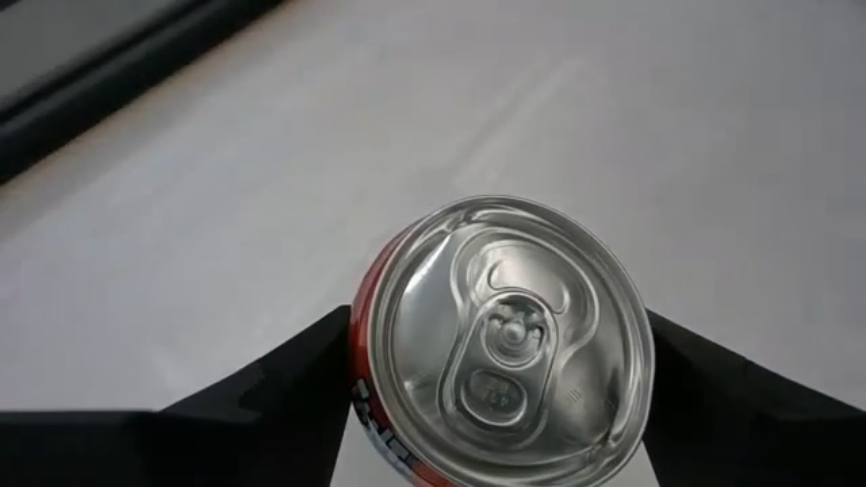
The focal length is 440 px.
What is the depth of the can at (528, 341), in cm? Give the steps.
Real size: about 5.8 cm
Edges: (351, 341), (651, 341)
Size in pixels = 651 - 351 = 300 px
Distance = focal length * real size / size in pixels = 440 * 5.8 / 300 = 8.5 cm
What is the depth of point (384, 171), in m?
0.232
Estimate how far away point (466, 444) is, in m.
0.077
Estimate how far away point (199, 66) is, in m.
0.235
